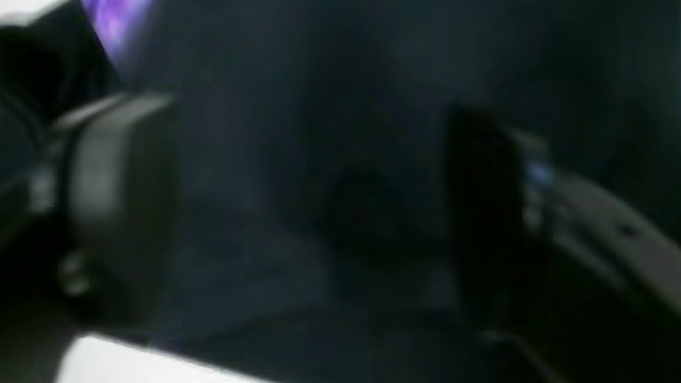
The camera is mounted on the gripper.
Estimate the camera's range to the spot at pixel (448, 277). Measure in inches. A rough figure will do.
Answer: about 7in
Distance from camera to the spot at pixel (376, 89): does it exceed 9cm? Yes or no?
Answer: yes
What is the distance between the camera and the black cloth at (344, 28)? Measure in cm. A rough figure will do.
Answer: about 20cm
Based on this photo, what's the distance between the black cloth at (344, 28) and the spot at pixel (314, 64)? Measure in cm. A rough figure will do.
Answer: about 2cm
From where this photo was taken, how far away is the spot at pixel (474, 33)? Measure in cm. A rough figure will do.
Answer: about 17cm
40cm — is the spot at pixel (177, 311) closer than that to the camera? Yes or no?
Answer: yes
